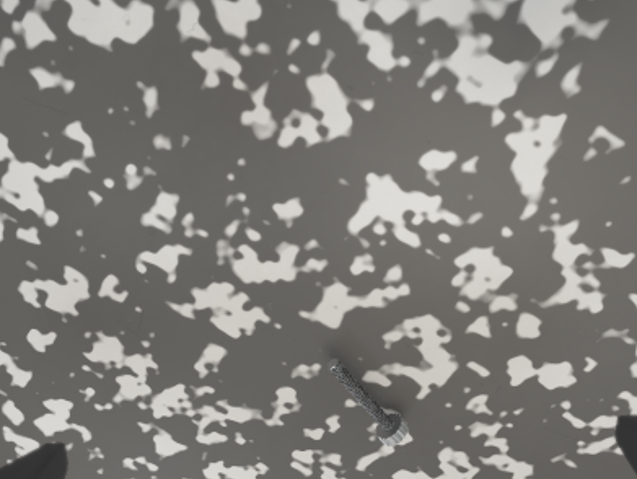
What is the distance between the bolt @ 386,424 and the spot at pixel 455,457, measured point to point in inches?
1.2 in

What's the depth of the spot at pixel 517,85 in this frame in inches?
5.9 in

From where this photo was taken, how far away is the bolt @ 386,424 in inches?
7.8 in

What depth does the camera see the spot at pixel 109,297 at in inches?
7.5 in

